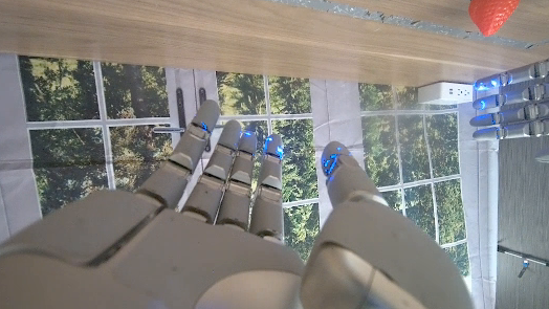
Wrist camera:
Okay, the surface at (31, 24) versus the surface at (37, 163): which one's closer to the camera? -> surface at (31, 24)
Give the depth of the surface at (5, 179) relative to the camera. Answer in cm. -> 38.9
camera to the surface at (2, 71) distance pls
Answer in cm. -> 39.2
